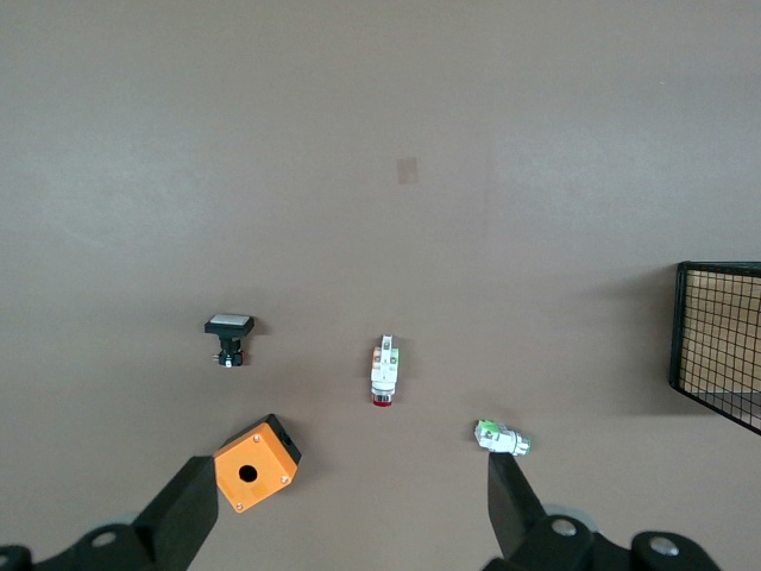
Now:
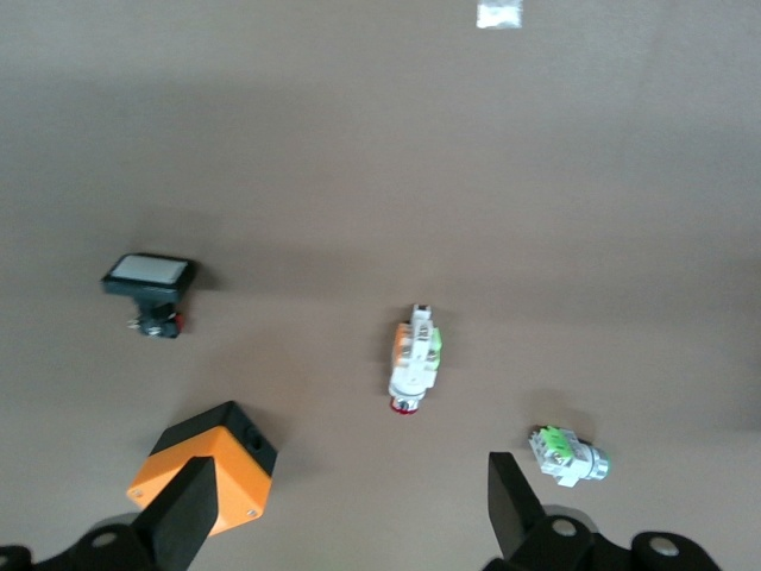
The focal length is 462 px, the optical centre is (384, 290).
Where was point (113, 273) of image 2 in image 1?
[210, 321]
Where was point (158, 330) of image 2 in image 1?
[230, 359]
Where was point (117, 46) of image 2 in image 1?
[223, 207]
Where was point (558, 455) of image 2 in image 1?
[489, 432]
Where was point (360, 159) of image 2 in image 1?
[345, 252]
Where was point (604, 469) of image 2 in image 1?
[526, 446]
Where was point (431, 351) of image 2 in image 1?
[392, 357]
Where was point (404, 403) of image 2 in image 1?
[380, 397]
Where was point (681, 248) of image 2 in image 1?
[536, 287]
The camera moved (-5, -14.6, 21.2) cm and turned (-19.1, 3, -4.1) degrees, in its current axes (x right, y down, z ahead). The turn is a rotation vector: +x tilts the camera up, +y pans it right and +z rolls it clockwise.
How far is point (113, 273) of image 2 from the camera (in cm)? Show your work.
Same point in image 1: (210, 321)
Lens distortion: small
With the camera's turn undone = (210, 321) rotated by (19.1, -3, 4.1) degrees = (178, 148)
Shift in y = 148 − 273 = -125 px
Pixels from centre = 148 − 290 = -142 px
Depth = (focal length × move down − pixels from centre × move ahead) ÷ shift = (462 × (-14.6) − (-142) × 21.2) ÷ (-125) = (-6745.2 − (-3010.4)) ÷ (-125) = -3734.8 ÷ (-125) = 29.9 cm
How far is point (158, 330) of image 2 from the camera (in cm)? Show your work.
Same point in image 1: (230, 359)
Lens distortion: small
With the camera's turn undone = (230, 359) rotated by (19.1, -3, 4.1) degrees = (202, 191)
Shift in y = 191 − 330 = -139 px
Pixels from centre = 191 − 290 = -99 px
Depth = (focal length × move down − pixels from centre × move ahead) ÷ shift = (462 × (-14.6) − (-99) × 21.2) ÷ (-139) = (-6745.2 − (-2098.8)) ÷ (-139) = -4646.4 ÷ (-139) = 33.4 cm
